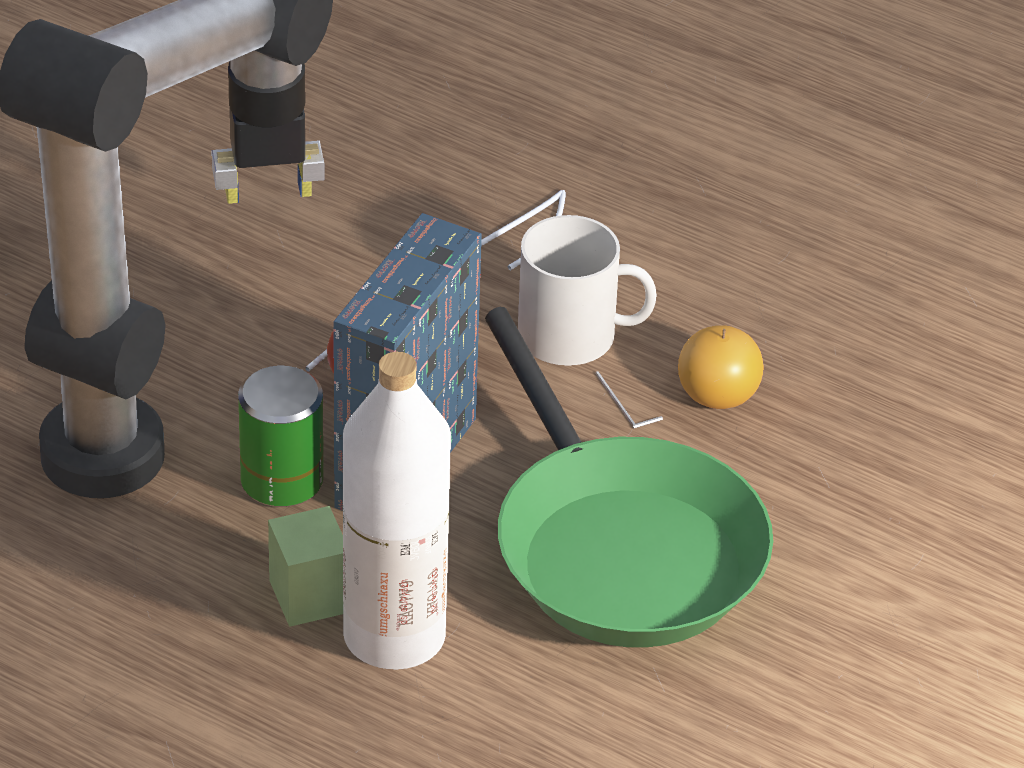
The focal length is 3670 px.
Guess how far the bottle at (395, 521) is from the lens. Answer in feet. 9.9 feet from the camera.
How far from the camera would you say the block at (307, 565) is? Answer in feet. Depth: 10.2 feet.
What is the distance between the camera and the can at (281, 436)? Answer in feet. Roughly 10.5 feet.
